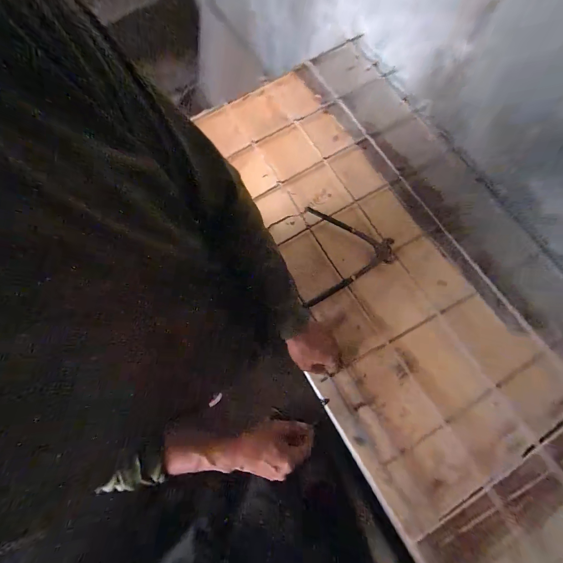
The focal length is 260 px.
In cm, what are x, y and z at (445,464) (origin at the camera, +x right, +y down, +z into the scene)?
(28.3, 31.6, 45.3)

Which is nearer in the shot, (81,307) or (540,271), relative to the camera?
(81,307)

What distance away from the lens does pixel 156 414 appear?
1.255 feet

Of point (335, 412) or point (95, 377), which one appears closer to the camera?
point (95, 377)

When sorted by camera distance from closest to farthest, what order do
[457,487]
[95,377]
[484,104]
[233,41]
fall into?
[95,377] → [457,487] → [484,104] → [233,41]

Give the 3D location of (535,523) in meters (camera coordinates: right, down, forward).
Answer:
(0.407, 0.388, 0.421)

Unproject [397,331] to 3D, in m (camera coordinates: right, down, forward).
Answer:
(0.221, 0.095, 0.499)

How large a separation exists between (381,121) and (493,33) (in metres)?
0.231

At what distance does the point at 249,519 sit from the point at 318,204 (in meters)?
0.703

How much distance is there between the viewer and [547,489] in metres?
0.441

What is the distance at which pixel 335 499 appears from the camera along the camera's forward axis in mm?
594

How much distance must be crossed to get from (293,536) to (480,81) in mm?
1019

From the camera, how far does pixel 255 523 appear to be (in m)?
0.567

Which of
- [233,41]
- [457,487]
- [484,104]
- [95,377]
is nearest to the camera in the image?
[95,377]

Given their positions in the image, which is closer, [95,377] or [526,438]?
[95,377]

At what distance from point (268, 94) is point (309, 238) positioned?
15.83 inches

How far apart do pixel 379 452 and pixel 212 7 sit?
1680 millimetres

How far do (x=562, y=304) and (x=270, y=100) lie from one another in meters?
0.795

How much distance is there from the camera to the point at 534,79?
1.581 ft

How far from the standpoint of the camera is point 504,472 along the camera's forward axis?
0.449 meters

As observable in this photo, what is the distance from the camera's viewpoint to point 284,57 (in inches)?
47.09

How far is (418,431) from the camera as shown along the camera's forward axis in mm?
468

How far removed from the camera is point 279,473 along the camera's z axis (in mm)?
367
